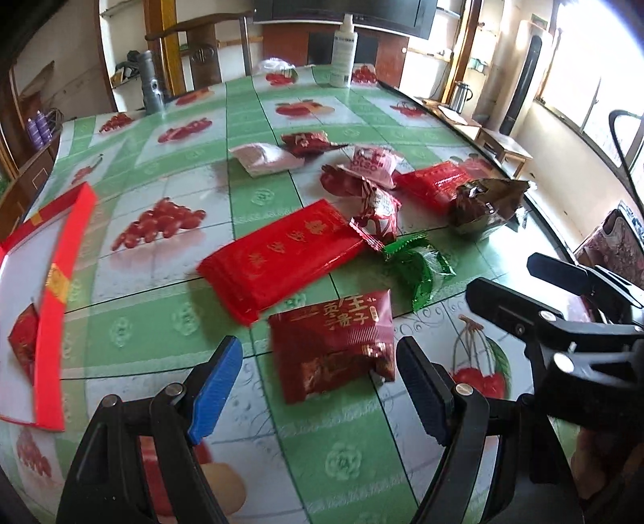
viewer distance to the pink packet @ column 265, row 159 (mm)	199
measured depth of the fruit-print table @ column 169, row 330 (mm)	133
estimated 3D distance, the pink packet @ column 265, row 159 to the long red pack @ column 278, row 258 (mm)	106
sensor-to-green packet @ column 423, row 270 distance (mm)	147
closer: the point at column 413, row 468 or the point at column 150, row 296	point at column 413, row 468
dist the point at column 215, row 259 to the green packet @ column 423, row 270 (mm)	131
